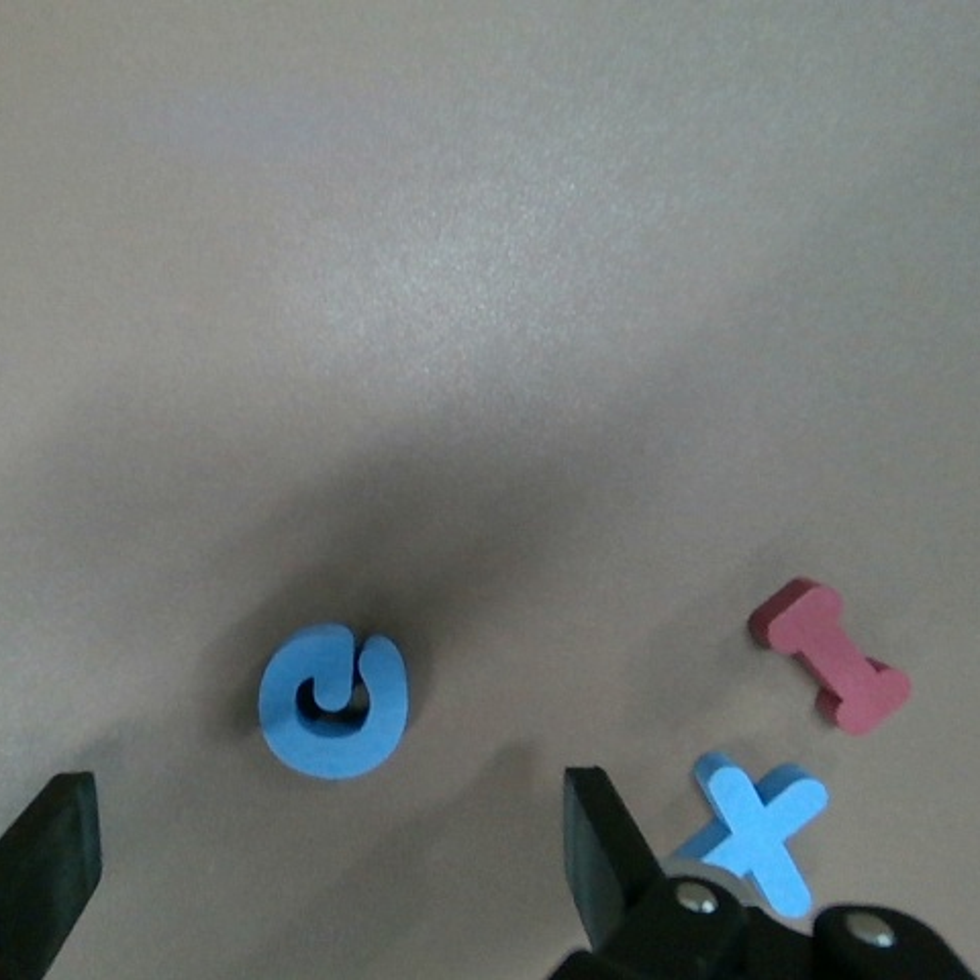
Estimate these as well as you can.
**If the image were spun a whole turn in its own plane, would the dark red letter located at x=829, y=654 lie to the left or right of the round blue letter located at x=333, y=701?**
Right.

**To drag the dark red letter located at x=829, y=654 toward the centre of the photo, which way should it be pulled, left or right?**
Left.

